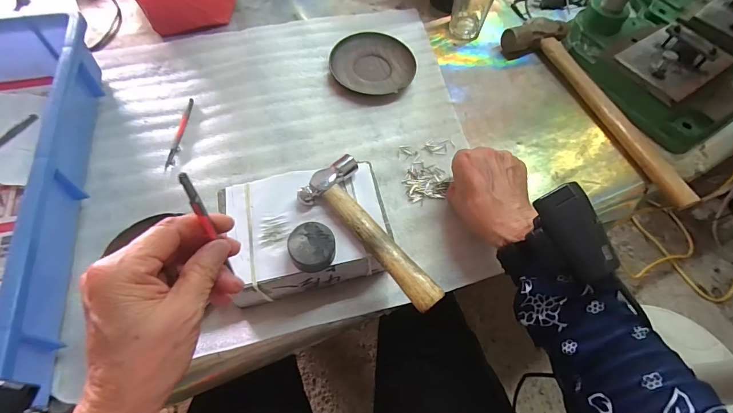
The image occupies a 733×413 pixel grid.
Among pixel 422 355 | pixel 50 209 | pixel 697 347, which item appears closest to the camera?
pixel 50 209

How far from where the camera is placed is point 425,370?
0.424 m

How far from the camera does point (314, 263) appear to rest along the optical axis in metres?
0.291

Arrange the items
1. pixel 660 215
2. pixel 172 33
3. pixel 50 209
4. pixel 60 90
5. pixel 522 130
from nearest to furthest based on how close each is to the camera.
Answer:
pixel 50 209 → pixel 60 90 → pixel 522 130 → pixel 172 33 → pixel 660 215

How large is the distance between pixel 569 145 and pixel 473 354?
280mm

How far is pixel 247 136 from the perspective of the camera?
17.15 inches

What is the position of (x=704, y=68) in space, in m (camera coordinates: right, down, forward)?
(0.454, -0.185, 0.493)

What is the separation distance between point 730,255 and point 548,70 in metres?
0.983

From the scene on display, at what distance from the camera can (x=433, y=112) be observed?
1.564 feet

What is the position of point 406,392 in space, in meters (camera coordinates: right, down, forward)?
(0.045, 0.212, 0.420)

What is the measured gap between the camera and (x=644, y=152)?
44.4 cm

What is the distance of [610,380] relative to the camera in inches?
10.12

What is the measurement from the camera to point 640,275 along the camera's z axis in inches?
39.60

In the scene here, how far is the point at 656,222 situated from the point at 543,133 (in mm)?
887

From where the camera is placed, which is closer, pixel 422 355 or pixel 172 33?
pixel 422 355

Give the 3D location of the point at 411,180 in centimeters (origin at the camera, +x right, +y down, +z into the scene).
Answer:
(5.3, -3.0, 42.5)

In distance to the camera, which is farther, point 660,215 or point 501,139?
point 660,215

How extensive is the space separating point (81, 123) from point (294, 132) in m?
0.226

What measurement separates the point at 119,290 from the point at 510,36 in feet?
1.798

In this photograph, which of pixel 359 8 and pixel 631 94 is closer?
pixel 631 94

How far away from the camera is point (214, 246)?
0.244 m

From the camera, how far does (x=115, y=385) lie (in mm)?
186

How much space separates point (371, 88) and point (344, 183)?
0.648ft
